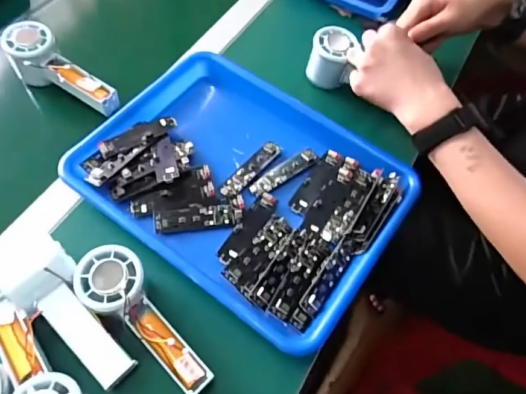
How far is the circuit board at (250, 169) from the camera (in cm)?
50.2
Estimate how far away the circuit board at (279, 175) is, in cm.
50.0
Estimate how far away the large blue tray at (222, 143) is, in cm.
49.0
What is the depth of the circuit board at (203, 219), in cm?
46.4
